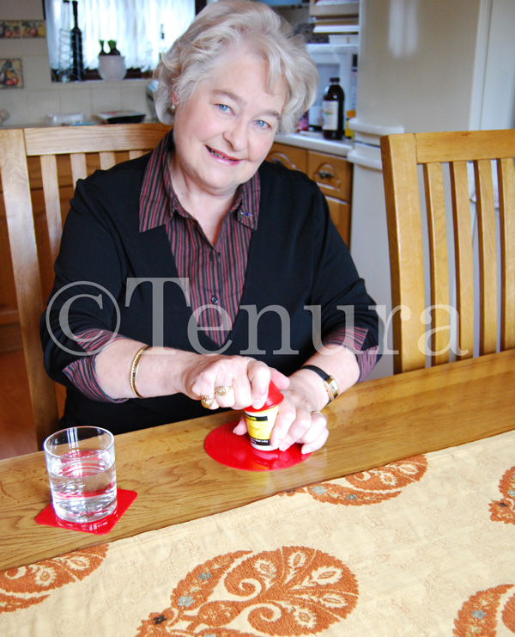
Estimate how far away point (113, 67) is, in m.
3.703
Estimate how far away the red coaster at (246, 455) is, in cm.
83.0
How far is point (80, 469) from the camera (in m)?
0.705
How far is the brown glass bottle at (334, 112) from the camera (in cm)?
280.1
